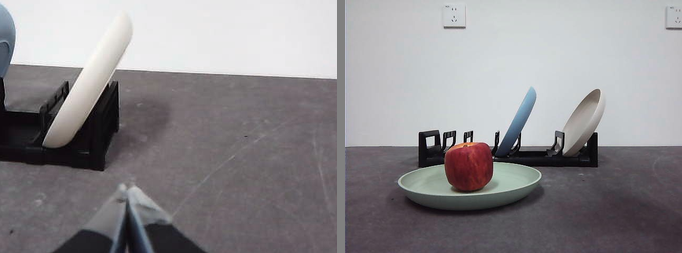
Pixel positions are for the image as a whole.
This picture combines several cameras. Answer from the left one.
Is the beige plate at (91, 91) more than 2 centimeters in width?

Yep.

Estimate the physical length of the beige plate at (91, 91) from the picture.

Approx. 17.3 centimeters.

